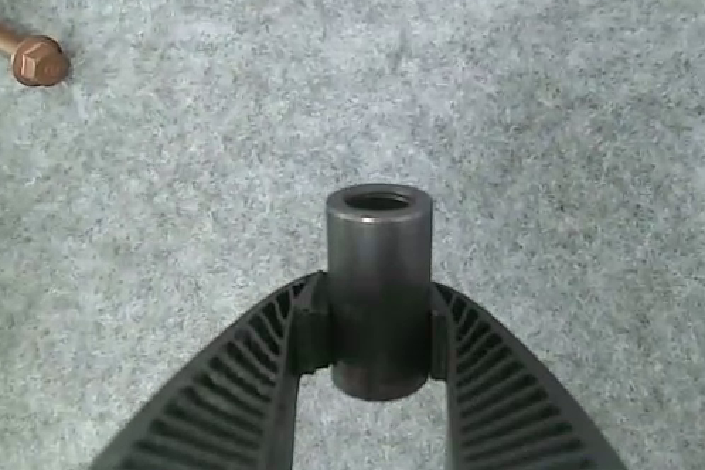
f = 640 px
true width of the sleeve: 19 mm
the sleeve camera distance: 116 mm
the sleeve max extent: 42 mm
